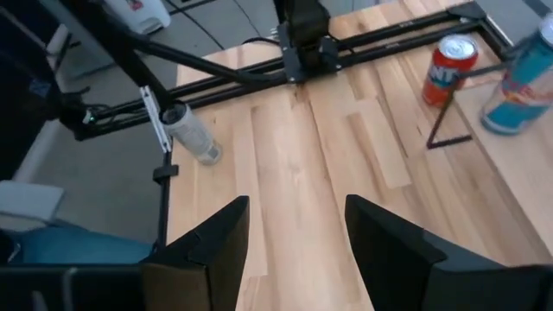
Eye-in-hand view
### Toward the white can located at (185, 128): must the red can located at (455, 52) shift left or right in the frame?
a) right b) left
b) left

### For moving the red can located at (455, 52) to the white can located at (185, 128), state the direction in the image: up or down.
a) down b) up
a) down

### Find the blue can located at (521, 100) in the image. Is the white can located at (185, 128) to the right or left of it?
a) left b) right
a) left

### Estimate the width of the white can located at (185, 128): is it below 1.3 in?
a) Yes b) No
b) No

